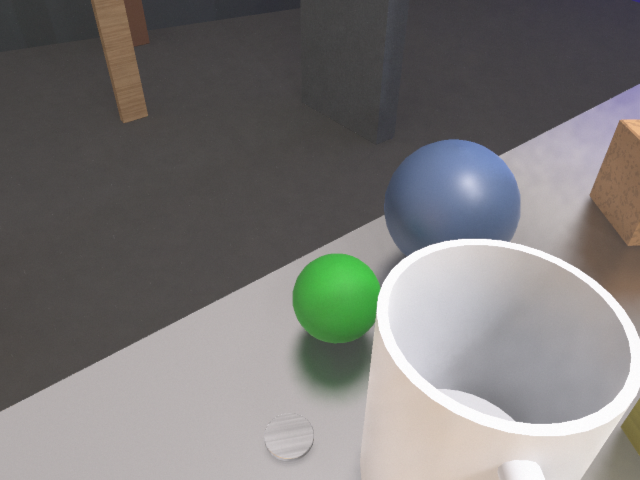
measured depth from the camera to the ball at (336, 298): 218 millimetres.
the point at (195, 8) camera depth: 3084 millimetres.
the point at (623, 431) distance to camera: 210 millimetres.
